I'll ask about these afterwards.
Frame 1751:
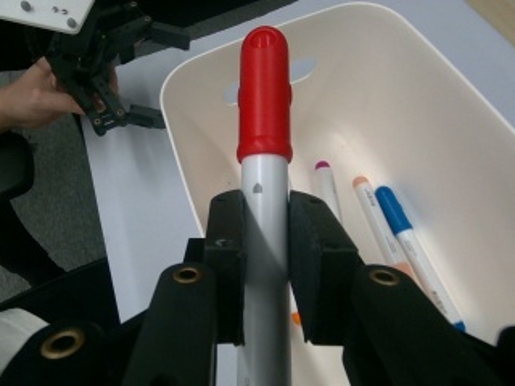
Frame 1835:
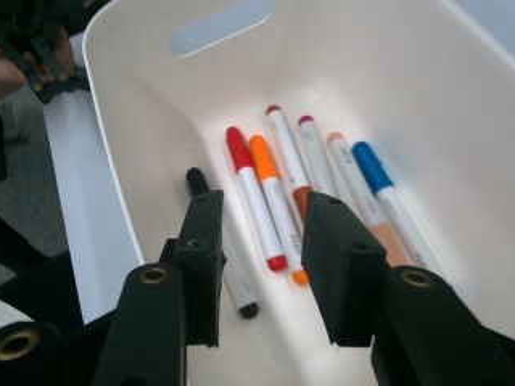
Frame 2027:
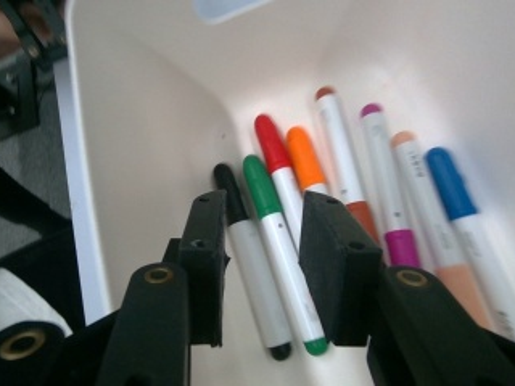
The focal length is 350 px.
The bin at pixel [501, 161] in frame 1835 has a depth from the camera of 189 mm.
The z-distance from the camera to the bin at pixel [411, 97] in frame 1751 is 273 mm.
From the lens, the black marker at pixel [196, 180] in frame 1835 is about 293 mm away.
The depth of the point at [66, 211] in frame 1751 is 1110 mm.
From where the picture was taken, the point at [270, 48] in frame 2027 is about 227 mm away.
